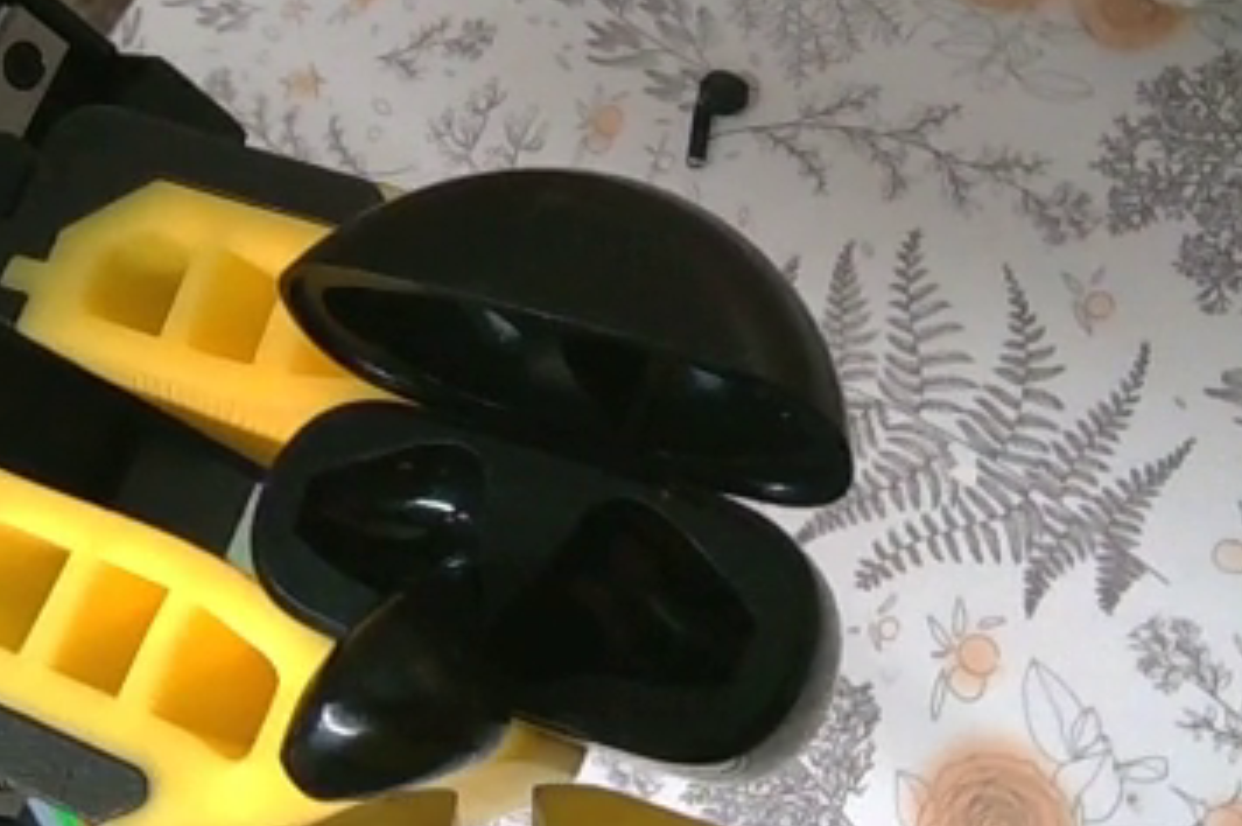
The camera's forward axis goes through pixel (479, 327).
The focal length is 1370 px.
### From the gripper camera's point of view, where exactly is the black earbud? Please answer with x, y, z in m using the axes x right, y down, z forward.
0.079, -0.077, 0.446

### xyz of the lid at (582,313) relative to the camera, in m, axes x right, y down, z forward.
0.007, -0.001, 0.094

